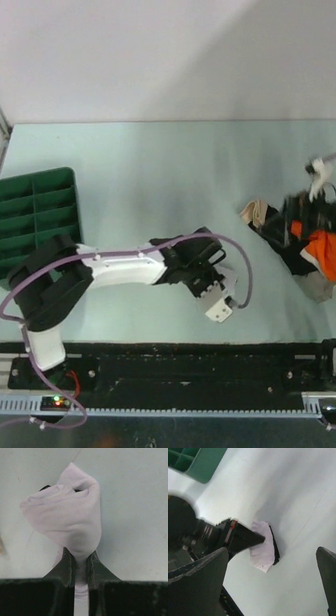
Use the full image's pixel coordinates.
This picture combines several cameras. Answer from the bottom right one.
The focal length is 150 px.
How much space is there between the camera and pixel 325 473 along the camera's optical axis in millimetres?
340

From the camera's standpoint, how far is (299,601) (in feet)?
0.999

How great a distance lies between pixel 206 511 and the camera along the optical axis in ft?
1.715

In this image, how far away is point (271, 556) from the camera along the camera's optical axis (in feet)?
1.158

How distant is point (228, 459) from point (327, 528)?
40.4 centimetres

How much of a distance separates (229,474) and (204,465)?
0.080 meters

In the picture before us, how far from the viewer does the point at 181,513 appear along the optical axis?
8.15 inches

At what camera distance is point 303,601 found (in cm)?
30.1

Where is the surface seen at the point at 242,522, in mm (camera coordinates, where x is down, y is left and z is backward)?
(-27, 25, -433)

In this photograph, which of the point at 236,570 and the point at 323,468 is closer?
the point at 323,468

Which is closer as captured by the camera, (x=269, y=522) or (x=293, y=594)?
(x=293, y=594)

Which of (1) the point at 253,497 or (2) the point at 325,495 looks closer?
(2) the point at 325,495

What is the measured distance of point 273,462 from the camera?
0.427m

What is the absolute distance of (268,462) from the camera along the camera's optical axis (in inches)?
17.15

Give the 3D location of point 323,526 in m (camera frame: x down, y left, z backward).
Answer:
(-0.012, -0.159, -0.314)

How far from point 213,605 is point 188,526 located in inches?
4.91

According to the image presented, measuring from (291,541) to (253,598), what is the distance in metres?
0.164

